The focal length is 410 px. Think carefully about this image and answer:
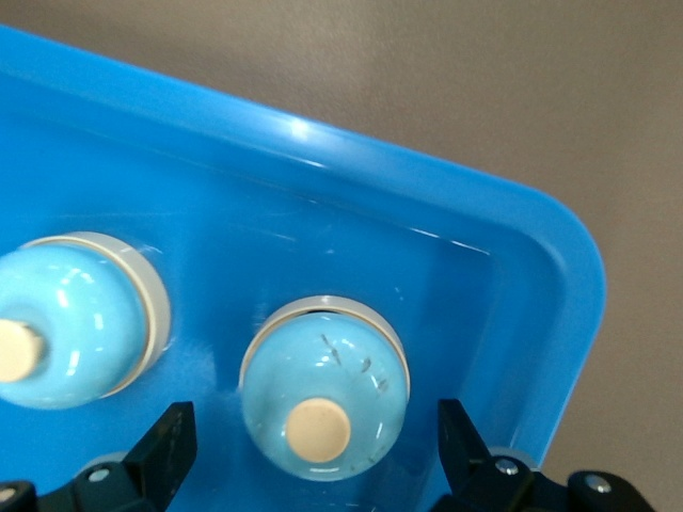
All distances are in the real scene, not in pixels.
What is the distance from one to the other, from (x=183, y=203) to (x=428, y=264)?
97 mm

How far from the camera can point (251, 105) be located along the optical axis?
0.405 feet

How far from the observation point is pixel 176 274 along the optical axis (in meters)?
0.163

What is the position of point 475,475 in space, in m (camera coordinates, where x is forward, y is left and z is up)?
(0.102, -0.033, -0.054)

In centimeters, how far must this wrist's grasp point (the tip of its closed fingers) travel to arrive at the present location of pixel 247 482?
5.0

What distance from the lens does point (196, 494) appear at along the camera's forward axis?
178 mm

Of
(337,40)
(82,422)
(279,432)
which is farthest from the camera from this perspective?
(82,422)

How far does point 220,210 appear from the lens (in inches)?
6.22

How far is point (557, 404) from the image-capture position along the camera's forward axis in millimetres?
137

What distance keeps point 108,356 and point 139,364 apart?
16 millimetres

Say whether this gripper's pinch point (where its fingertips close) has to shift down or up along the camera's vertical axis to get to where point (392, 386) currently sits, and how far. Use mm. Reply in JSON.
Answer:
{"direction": "up", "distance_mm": 18}

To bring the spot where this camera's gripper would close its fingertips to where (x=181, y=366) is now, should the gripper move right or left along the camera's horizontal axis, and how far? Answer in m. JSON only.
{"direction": "left", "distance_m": 0.056}

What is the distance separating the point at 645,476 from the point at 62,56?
27.0 centimetres

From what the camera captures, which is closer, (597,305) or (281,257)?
(597,305)

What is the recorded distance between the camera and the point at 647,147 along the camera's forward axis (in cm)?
15.5

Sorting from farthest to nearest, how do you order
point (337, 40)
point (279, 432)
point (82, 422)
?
1. point (82, 422)
2. point (337, 40)
3. point (279, 432)

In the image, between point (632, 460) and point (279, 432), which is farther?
point (632, 460)

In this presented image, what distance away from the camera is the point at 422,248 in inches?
6.25

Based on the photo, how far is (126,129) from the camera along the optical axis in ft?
0.461

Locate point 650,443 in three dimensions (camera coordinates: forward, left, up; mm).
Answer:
(174, -131, -79)

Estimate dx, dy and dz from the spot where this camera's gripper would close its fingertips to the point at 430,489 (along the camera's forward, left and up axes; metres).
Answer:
(0.011, -0.048, -0.039)

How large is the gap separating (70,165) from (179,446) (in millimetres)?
111

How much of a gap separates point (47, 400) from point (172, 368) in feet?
0.145

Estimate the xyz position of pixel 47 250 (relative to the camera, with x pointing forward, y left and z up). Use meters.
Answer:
(0.136, 0.098, 0.002)

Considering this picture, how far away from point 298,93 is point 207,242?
6.6cm

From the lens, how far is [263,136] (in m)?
0.125

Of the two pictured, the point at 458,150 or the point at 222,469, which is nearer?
the point at 458,150
